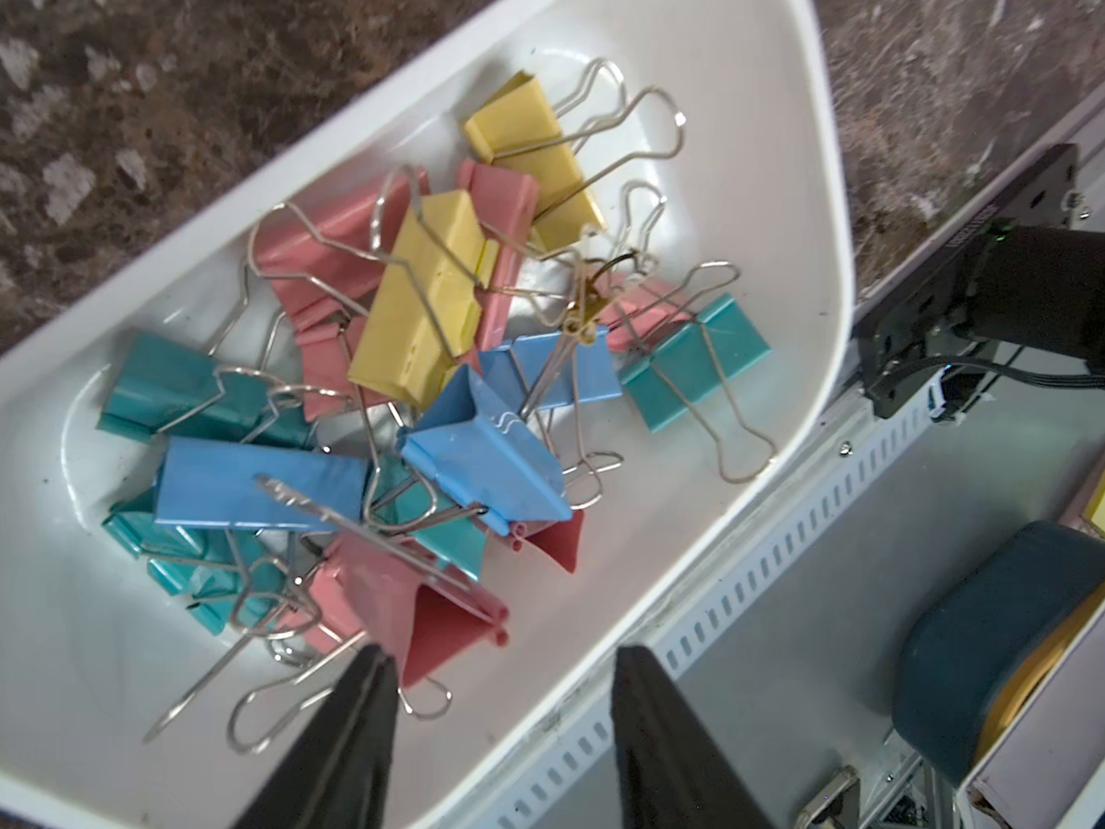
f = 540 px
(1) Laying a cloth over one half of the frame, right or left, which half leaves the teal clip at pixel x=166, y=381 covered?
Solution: left
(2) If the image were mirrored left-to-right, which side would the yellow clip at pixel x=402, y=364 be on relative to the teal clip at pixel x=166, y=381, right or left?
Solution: left
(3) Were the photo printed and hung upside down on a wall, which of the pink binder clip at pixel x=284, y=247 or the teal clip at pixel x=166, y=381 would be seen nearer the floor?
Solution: the pink binder clip
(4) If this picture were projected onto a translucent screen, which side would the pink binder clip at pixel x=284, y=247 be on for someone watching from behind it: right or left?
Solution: right
